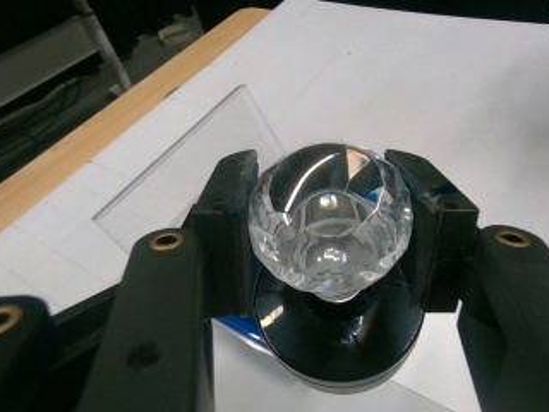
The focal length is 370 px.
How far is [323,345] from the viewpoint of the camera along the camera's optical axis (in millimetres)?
95

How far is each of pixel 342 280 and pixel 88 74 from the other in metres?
2.206

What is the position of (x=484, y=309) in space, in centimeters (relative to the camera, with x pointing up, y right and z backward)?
(-2.0, 4.1, -7.0)

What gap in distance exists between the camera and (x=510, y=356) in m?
0.058

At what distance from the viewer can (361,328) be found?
0.313 ft

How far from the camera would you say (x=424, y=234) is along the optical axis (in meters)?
0.083

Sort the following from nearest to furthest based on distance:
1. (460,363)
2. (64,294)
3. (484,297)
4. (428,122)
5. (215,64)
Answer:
(484,297)
(460,363)
(64,294)
(428,122)
(215,64)

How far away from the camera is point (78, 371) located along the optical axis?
0.067 meters

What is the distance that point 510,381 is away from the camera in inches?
2.29

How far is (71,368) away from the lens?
0.219ft

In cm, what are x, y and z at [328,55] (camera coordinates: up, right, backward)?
(18.6, 6.7, -45.7)

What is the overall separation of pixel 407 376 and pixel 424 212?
16.6 centimetres

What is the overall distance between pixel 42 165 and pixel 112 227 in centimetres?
28.6

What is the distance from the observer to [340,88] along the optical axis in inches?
16.07

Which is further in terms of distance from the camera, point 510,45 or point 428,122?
point 510,45

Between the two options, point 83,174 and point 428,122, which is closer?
point 428,122

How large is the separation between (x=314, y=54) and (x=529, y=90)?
0.245 meters

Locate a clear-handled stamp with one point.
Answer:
(330,225)
